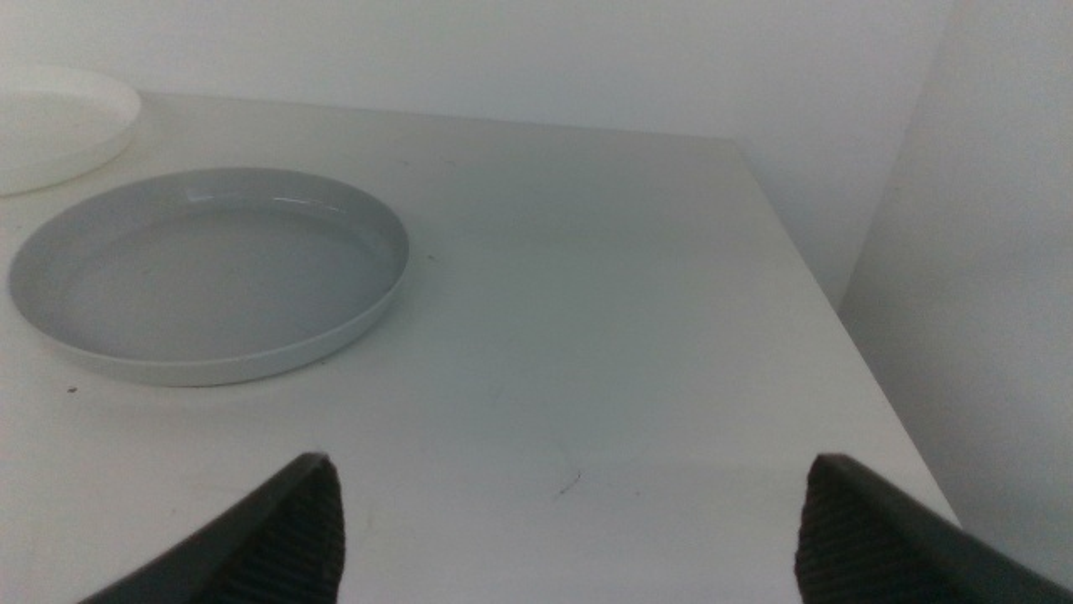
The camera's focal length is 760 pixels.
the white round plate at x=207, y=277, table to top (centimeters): 1.9
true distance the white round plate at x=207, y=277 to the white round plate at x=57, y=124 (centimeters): 23.7
